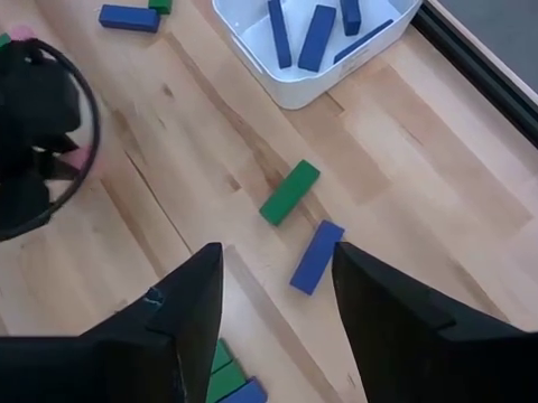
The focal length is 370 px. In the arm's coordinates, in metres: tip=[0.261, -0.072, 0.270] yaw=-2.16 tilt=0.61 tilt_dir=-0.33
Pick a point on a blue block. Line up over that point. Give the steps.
Blue block: pixel (317, 256)
Spot straight below the gripper: (307, 277)
Offset right in the image: about 0.011 m
Offset up in the image: about 0.019 m
Image right, in the arm's axes = (cos(yaw), sin(yaw)) = (cos(-2.16), sin(-2.16)) = (-0.556, -0.831)
Image up, in the arm's axes = (-sin(yaw), cos(yaw)) = (0.831, -0.556)
Move = offset right * image right + offset up * image up = 0.011 * (-0.556, -0.831) + 0.019 * (0.831, -0.556) = (0.010, -0.020) m
New position = tip + move = (0.261, -0.072) + (0.010, -0.020) = (0.271, -0.092) m
Distance to move = sqrt(0.010^2 + (-0.020)^2) = 0.022 m
Lined up already (within 0.02 m)? 0.022 >= 0.02, so no
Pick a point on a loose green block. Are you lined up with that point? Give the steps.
Loose green block: pixel (289, 193)
Spot straight below the gripper: (307, 277)
Offset right in the image: about -0.015 m
Offset up in the image: about 0.086 m
Image right, in the arm's axes = (cos(yaw), sin(yaw)) = (cos(-2.16), sin(-2.16)) = (-0.556, -0.831)
Image up, in the arm's axes = (-sin(yaw), cos(yaw)) = (0.831, -0.556)
Move = offset right * image right + offset up * image up = -0.015 * (-0.556, -0.831) + 0.086 * (0.831, -0.556) = (0.080, -0.035) m
New position = tip + move = (0.261, -0.072) + (0.080, -0.035) = (0.341, -0.107) m
Distance to move = sqrt(0.080^2 + (-0.035)^2) = 0.087 m
Lined up (within 0.02 m)? 0.087 >= 0.02, so no
